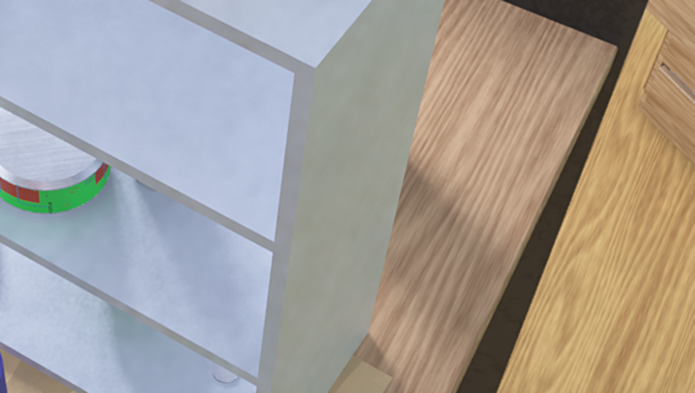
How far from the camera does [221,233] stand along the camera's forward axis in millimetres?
979

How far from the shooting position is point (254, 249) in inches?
38.34

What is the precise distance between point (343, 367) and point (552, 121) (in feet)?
1.083

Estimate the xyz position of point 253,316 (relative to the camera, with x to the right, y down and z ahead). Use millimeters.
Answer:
(-62, 79, 941)

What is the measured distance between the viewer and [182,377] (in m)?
1.078

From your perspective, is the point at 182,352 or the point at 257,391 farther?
the point at 182,352

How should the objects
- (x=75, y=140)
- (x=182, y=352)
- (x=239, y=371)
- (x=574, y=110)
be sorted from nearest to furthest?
1. (x=75, y=140)
2. (x=239, y=371)
3. (x=182, y=352)
4. (x=574, y=110)

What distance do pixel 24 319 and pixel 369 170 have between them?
35.7 centimetres

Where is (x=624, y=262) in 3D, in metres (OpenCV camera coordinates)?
(0.412, 0.098, 2.137)

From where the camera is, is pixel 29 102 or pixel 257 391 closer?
pixel 29 102

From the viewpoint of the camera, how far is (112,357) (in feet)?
3.549

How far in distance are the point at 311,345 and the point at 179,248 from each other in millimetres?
111

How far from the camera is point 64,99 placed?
2.760ft

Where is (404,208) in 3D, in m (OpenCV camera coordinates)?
(0.048, 0.010, 1.213)

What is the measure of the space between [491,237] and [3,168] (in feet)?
1.428

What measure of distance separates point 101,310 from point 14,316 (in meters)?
0.065

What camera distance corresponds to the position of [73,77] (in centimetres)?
85.2

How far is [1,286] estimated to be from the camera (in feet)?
3.637

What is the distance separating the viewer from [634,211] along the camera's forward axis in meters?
2.199

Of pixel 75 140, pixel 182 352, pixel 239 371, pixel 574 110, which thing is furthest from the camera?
pixel 574 110

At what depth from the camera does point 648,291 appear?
6.919 feet

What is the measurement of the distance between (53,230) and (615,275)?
1302 millimetres
